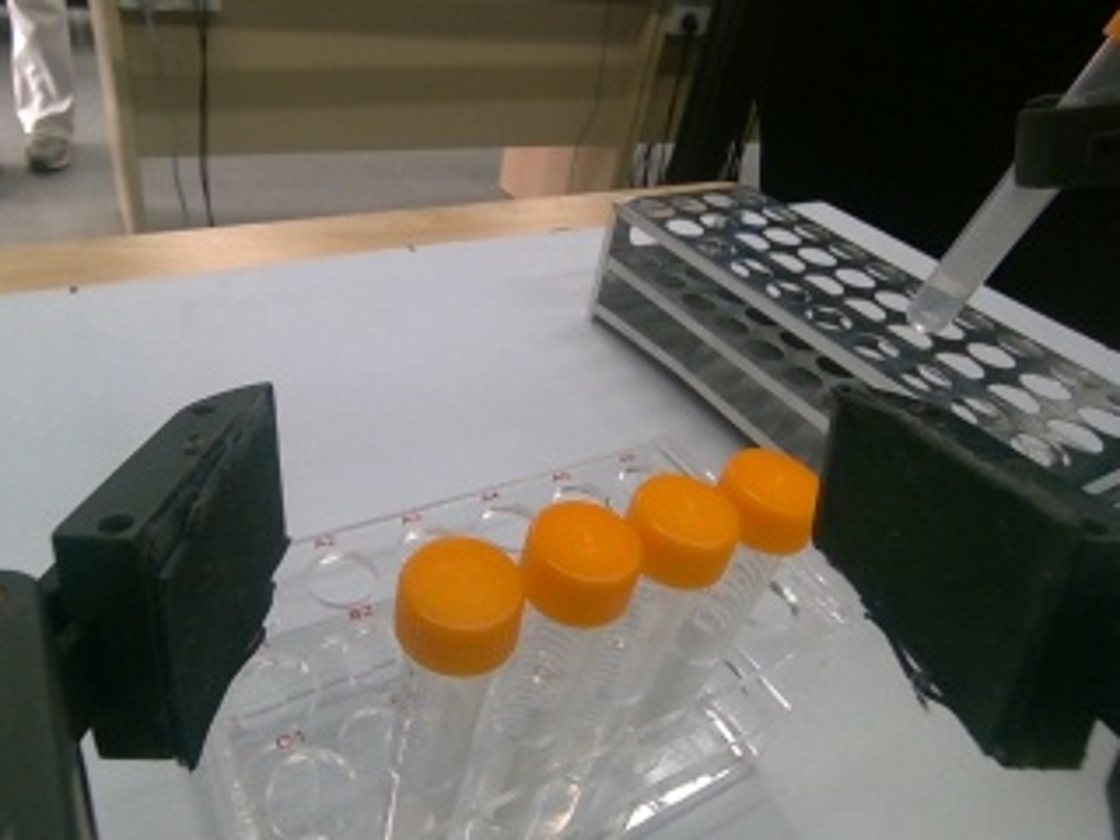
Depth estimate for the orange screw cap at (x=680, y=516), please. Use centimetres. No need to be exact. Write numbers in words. fourteen centimetres
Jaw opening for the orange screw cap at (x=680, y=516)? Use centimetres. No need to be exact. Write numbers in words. two centimetres
